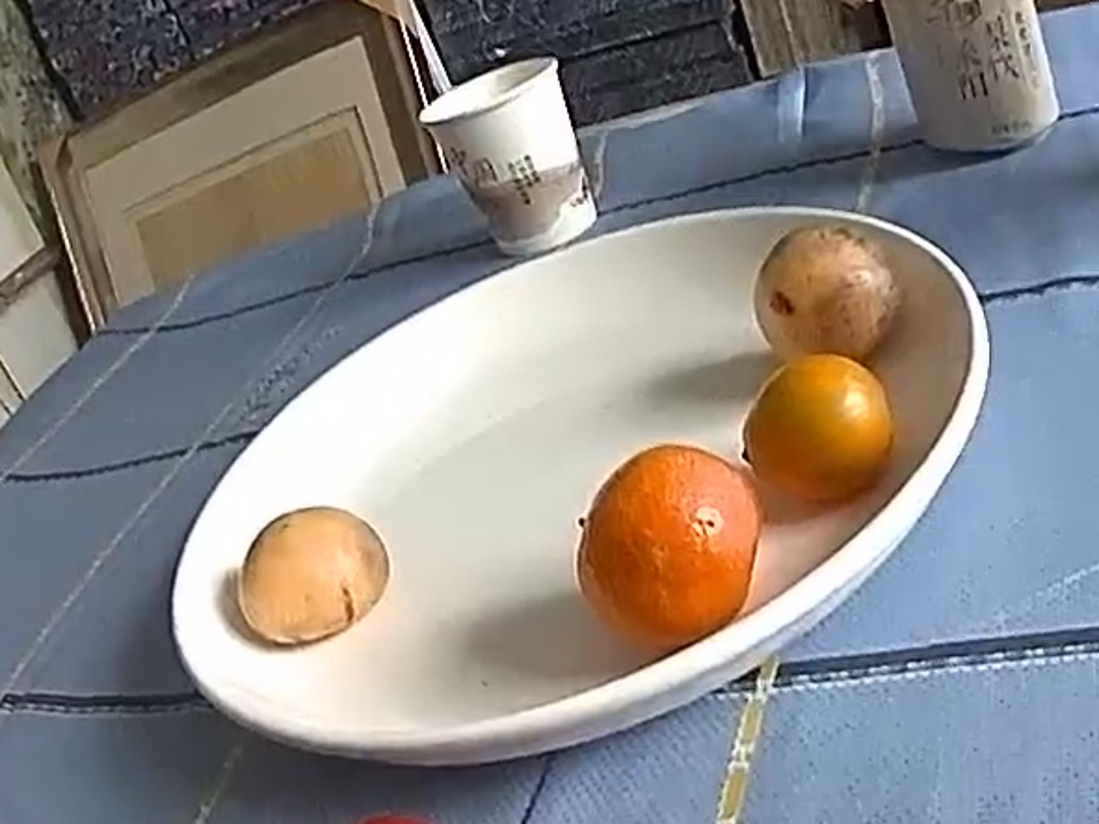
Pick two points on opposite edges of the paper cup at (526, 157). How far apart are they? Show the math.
True span ≈ 6.1 cm
Endpoints: (458, 184), (576, 139)
Span in pixels = √((576 − 458)² + (184 − 139)²) = 126 px
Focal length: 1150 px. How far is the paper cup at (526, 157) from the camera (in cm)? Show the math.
Distance = focal length × true span ÷ span in pixels = 1150 × 6.1 ÷ 126 = 55.7 cm
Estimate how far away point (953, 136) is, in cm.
46.6
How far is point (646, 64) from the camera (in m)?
1.361
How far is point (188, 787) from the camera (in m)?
0.317
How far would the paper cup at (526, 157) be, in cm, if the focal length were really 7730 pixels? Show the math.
Distance = focal length × true span ÷ span in pixels = 7730 × 6.1 ÷ 126 = 374.2 cm
